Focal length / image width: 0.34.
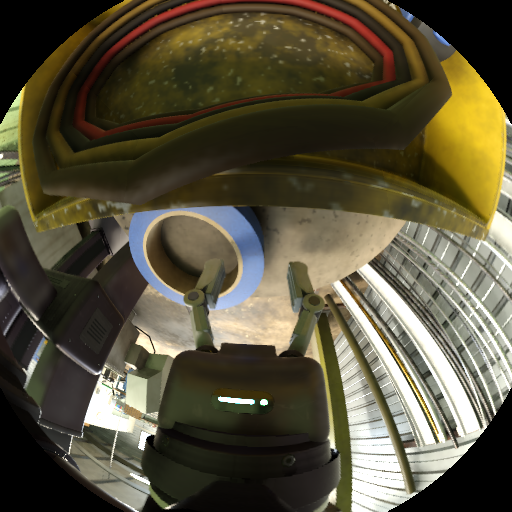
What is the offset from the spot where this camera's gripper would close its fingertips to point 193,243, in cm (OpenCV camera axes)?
(-5.4, -2.5, 2.3)

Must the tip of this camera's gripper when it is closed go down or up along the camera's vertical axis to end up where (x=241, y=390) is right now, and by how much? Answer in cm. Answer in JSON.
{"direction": "down", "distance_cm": 2.7}

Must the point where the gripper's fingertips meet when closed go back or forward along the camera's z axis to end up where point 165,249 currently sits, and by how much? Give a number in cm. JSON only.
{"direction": "forward", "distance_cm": 2.8}

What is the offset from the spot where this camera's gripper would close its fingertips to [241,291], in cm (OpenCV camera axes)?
(-1.1, 1.5, 1.8)

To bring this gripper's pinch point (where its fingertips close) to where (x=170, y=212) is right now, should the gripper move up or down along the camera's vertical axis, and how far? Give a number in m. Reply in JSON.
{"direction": "up", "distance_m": 0.042}

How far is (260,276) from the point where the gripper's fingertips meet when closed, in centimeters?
0.9

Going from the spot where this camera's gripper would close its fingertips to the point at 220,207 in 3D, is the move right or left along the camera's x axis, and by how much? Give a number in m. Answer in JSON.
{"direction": "left", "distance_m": 0.021}

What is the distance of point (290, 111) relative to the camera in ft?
0.061

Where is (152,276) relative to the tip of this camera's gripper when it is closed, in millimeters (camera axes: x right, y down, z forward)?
(-91, 4, 15)

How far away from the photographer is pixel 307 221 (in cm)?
12.7

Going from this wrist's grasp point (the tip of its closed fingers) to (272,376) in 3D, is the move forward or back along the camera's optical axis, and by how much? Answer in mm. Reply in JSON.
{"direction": "back", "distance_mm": 73}

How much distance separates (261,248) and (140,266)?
10.7 cm

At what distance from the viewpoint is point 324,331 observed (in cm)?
102.5

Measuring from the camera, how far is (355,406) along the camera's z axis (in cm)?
79.3

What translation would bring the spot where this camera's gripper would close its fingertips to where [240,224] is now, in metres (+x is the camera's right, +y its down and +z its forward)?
(-0.009, -0.033, -0.015)

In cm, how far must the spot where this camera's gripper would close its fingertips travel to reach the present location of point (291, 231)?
4.5

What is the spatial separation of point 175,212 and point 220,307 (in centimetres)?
9.2

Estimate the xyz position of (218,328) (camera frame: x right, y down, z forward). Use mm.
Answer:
(-315, 609, 1346)

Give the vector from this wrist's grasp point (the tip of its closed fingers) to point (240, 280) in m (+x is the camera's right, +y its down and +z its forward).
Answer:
(-0.011, 0.005, 0.011)
